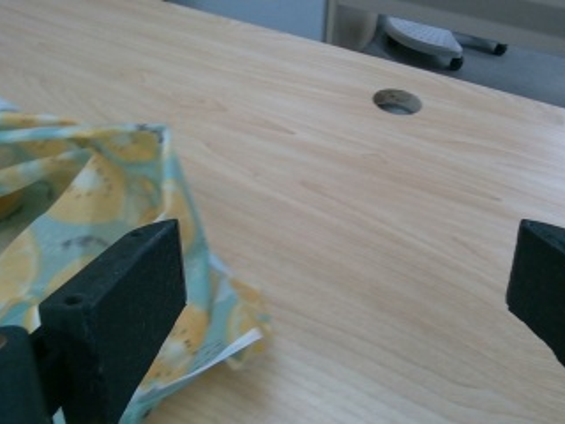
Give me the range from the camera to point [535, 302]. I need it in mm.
82 millimetres.
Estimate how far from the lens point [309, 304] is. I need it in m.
0.220 metres.
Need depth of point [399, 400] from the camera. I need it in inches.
7.2 inches.
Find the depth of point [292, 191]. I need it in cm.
28.4 centimetres.
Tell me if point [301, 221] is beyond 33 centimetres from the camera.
No.
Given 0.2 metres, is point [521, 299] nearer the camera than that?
Yes.
